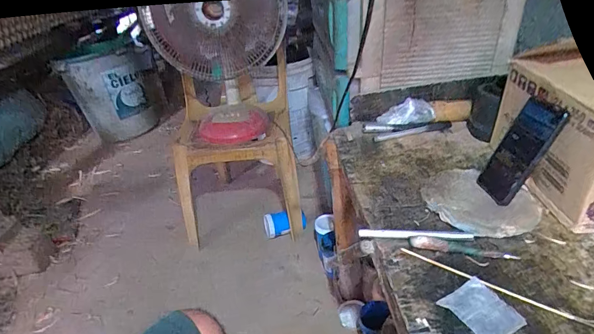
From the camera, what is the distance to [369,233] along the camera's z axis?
21.52 inches

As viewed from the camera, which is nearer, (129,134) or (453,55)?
(453,55)

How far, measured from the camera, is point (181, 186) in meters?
1.229

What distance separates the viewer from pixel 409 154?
2.430 feet

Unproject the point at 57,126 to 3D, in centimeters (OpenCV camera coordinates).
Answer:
(-148.6, -25.2, 225.7)

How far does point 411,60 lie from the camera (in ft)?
2.795

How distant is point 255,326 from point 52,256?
817 millimetres

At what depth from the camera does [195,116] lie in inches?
55.63

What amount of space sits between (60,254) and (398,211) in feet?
4.217

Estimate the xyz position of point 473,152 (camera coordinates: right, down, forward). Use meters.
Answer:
(0.355, -0.029, 0.732)

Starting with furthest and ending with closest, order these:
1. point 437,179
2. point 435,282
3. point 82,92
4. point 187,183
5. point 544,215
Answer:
point 82,92, point 187,183, point 437,179, point 544,215, point 435,282

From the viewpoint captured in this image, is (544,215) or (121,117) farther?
(121,117)

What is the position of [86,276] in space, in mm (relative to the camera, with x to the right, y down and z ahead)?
(-718, 375, 1240)

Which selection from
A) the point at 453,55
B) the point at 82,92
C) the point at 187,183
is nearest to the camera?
the point at 453,55

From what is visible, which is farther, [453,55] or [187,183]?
[187,183]

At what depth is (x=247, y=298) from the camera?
3.777 ft

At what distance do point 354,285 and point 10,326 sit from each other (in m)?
1.054

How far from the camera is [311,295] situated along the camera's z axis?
1.117 m

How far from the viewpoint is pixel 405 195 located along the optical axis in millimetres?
633

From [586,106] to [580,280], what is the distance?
226 millimetres

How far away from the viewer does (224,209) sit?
1.653 meters

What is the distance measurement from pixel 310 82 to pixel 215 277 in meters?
0.933

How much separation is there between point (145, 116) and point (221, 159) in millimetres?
1136
